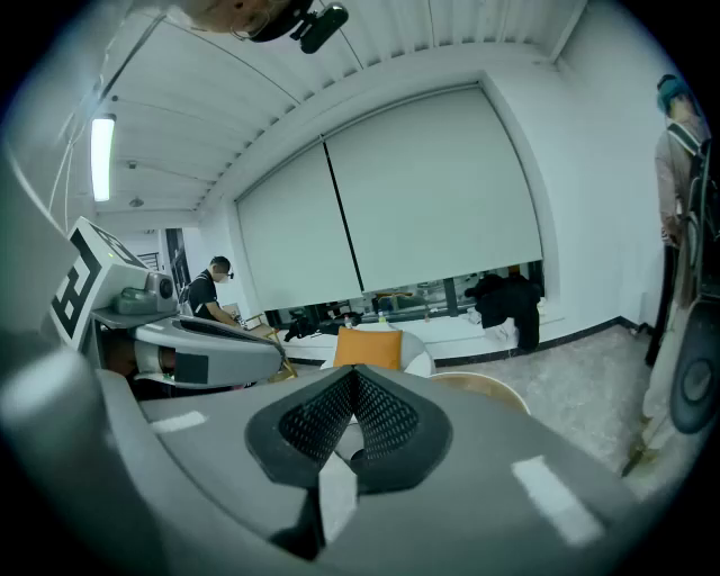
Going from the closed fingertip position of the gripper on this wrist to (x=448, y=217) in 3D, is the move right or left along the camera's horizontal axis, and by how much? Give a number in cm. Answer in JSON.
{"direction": "right", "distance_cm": 77.7}

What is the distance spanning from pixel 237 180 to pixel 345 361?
2588 mm

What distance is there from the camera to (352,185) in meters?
1.532

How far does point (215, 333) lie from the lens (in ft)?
0.424

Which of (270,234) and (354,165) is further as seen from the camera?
(270,234)

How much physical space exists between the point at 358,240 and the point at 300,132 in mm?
1310

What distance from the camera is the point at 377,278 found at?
1.654 m

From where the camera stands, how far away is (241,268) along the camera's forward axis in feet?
7.515

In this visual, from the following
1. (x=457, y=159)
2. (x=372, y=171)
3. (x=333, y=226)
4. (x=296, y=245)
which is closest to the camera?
(x=457, y=159)

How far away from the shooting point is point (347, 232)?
1665 mm

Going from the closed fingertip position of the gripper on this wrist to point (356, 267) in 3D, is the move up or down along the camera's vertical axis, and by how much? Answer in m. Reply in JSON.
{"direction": "up", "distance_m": 0.215}

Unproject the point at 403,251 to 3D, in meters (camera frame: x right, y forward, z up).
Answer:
(0.415, 1.506, 0.288)

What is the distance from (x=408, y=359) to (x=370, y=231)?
1158 mm

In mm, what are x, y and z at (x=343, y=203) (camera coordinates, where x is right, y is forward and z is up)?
(-138, 1608, 799)

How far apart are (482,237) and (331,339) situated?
1.796 meters

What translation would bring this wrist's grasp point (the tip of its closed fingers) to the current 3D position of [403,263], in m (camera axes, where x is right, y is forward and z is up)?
(0.427, 1.424, 0.231)

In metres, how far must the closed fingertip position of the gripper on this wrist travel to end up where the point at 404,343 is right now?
1.238

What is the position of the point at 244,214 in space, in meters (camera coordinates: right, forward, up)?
(-1.700, 2.200, 1.039)

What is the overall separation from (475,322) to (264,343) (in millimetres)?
1552

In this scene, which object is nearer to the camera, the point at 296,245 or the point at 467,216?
the point at 467,216

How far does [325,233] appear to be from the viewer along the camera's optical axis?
175.5cm

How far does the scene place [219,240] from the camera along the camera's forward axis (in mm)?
2286

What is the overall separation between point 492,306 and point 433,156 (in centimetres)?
135.2

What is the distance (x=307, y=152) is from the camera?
1.611 meters

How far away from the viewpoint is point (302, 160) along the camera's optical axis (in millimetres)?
1658

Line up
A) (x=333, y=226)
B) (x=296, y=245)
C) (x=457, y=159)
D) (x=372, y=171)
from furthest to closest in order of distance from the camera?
(x=296, y=245) > (x=333, y=226) > (x=372, y=171) > (x=457, y=159)

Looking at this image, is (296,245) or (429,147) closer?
(429,147)
